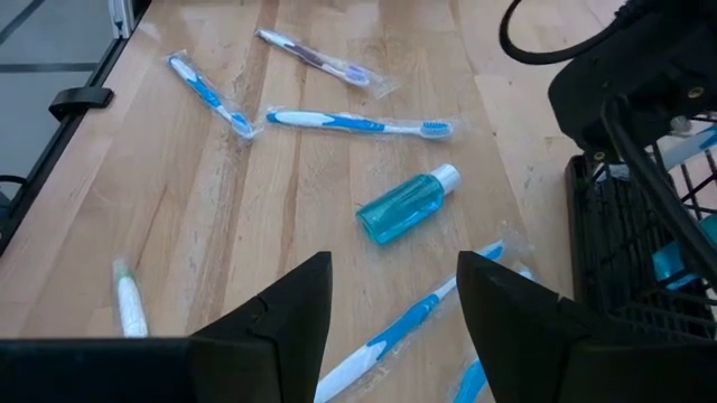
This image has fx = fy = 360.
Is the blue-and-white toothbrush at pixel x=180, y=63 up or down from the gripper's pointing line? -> up
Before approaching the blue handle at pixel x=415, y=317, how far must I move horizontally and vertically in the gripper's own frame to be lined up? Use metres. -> right: 0.027 m, down: 0.103 m
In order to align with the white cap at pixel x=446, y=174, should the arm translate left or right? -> right
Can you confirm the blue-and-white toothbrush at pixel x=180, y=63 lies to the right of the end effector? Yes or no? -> no
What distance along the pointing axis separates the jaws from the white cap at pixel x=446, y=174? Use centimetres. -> 19.0 cm
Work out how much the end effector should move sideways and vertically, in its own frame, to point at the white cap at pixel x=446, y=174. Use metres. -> right: 0.060 m, down: 0.026 m
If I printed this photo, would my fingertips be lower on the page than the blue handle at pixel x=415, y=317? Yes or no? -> no
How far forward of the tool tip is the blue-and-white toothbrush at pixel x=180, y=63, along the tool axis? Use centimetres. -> 34.5 cm
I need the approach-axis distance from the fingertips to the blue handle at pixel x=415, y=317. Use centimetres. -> 10.7 cm
